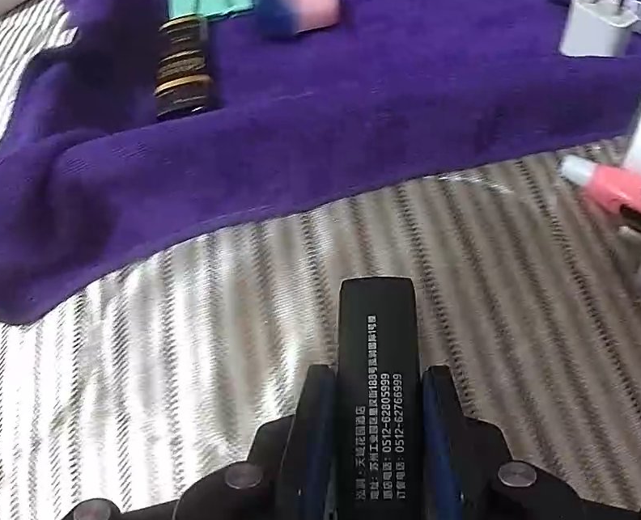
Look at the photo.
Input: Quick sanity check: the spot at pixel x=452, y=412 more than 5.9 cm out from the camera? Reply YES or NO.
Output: YES
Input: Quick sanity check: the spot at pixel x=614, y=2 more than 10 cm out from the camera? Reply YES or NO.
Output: YES
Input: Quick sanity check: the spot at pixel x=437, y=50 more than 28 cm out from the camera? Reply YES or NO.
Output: NO
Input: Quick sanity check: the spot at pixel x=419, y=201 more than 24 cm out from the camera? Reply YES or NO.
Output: NO
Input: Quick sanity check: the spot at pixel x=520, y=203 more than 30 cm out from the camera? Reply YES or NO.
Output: NO
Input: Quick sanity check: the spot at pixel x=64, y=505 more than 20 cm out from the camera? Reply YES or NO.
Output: NO
